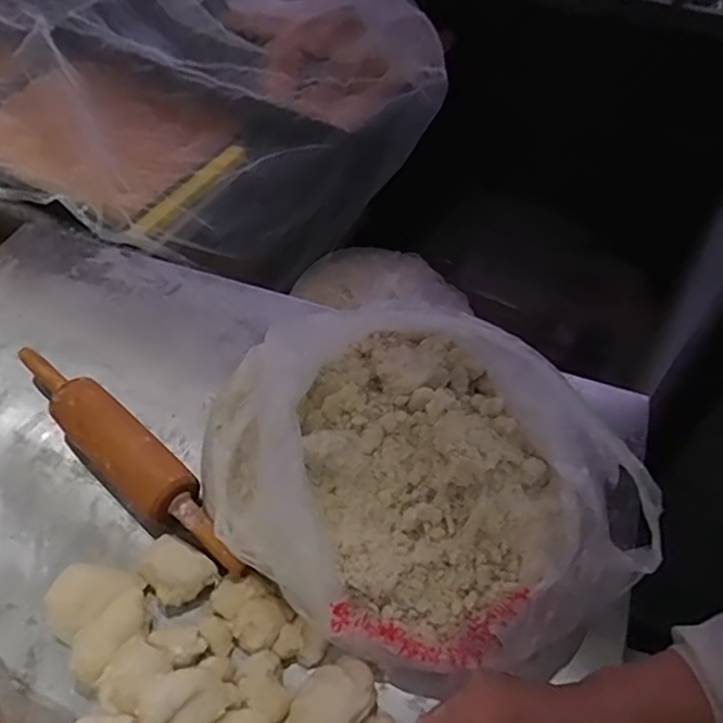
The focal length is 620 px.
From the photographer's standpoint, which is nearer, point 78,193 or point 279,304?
point 279,304

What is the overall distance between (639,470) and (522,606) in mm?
148

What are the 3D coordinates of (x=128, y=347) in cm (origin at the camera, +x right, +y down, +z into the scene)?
(-26.1, -1.5, 69.5)

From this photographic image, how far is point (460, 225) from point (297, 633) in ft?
2.784

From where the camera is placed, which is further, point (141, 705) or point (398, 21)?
point (398, 21)

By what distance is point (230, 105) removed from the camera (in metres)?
0.979

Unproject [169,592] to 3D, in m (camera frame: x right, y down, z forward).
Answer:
(-0.155, 0.186, 0.502)

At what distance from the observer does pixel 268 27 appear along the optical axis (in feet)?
3.716

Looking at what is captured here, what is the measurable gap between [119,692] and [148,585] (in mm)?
87

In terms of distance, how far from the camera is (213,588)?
0.514m

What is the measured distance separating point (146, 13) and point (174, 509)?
1.003m

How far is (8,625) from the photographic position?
0.506 metres

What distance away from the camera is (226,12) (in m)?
1.171

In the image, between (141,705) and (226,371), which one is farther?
(226,371)

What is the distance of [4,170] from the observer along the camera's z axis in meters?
0.897

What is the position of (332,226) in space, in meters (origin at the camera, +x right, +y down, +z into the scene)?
(-0.051, -0.242, 1.110)

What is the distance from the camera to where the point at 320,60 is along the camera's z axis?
1.072m

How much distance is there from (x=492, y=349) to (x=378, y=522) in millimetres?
182

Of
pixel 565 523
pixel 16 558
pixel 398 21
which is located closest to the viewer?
pixel 565 523

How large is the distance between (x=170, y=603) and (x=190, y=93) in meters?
0.800

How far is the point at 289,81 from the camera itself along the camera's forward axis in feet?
3.283

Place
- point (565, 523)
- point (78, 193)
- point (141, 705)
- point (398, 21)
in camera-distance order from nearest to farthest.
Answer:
point (141, 705) → point (565, 523) → point (78, 193) → point (398, 21)

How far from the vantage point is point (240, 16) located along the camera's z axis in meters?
1.164
